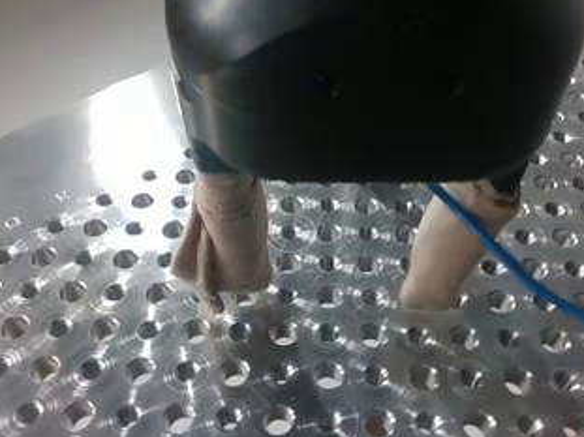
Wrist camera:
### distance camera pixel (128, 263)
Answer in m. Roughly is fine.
Roughly 0.20 m.

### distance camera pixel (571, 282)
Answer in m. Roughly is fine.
Roughly 0.19 m.

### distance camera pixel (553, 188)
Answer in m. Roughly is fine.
Roughly 0.22 m.

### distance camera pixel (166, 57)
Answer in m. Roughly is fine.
Roughly 0.29 m.

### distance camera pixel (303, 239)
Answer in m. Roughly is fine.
Roughly 0.21 m.

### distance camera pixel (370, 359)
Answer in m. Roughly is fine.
Roughly 0.17 m.

